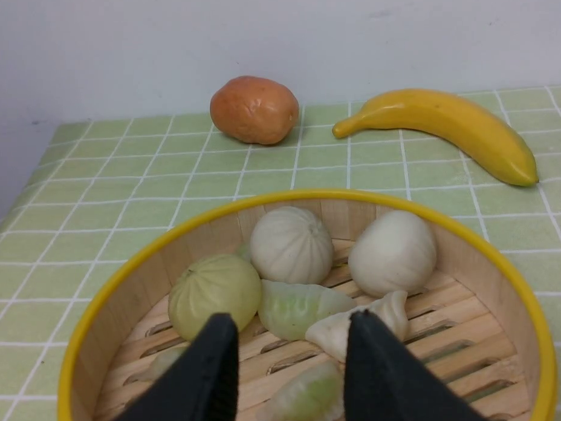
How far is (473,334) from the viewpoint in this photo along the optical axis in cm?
28.3

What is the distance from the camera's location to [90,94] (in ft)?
1.824

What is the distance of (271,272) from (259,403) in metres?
0.066

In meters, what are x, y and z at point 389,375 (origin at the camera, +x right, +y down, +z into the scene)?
(0.017, 0.026, 0.088)

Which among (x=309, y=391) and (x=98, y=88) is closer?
(x=309, y=391)

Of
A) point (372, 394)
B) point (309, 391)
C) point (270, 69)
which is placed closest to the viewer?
point (372, 394)

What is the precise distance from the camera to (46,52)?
52.7 cm

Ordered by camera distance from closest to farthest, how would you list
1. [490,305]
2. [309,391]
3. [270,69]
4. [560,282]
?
[309,391], [490,305], [560,282], [270,69]

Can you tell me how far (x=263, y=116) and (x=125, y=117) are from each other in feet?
0.607

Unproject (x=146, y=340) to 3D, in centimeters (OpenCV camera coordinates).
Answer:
(-7.4, 7.1, 30.0)

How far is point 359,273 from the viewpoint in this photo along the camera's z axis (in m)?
0.293

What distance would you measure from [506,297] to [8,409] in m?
0.268

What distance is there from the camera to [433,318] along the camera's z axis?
0.967 feet

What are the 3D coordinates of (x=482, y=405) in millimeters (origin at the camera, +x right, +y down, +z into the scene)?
(92, 89, 248)

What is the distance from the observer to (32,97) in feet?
1.843

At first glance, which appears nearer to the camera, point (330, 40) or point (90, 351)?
point (90, 351)

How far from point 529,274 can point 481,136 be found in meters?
0.129

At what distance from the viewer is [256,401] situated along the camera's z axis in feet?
0.863

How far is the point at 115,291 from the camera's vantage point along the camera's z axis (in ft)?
0.938

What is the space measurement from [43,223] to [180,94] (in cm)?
19.2

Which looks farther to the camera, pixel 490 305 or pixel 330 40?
pixel 330 40

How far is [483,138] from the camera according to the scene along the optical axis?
0.412 meters
